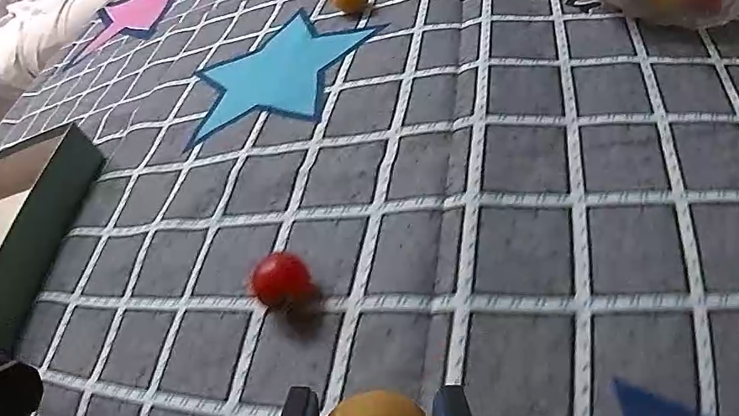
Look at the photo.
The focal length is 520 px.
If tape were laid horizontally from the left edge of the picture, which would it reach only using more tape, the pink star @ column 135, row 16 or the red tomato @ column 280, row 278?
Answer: the red tomato
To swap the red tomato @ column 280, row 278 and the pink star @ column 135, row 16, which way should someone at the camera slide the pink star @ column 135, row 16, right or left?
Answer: right
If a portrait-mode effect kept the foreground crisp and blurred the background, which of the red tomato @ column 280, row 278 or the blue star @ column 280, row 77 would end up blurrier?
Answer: the blue star
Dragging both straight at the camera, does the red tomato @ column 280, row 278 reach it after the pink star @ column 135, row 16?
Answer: no
